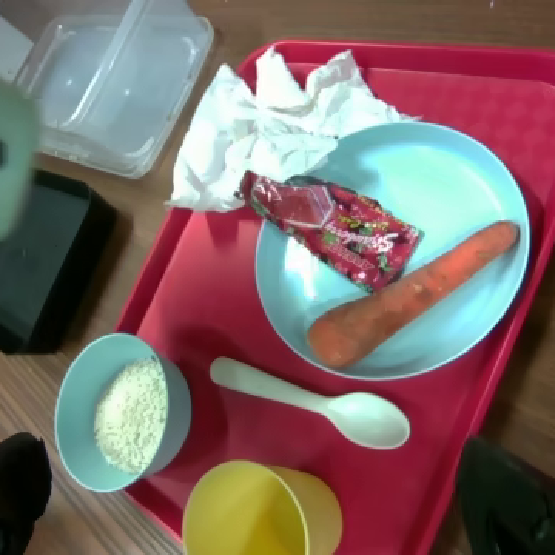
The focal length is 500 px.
<question>Sharing only one half of the picture, right or left, which half would mostly show the pale blue plate near column 433, row 176?</question>
<answer>right</answer>
<question>If you stood in front of the camera looking at it, would the bowl near column 116, row 349 be on your left?</question>
<answer>no</answer>
<question>On a centred gripper, which side is a bumper pad against the pale blue plate near column 433, row 176 least needed, right or left?</question>
<answer>left</answer>
<question>If a wipe transition reveals the image starting from the right edge, is the gripper revealed before or after the carrot?</question>
<answer>after</answer>
<question>To push the carrot away from the gripper, which side of it should your hand go on, left or right, as seen from the camera?</question>
<answer>left</answer>
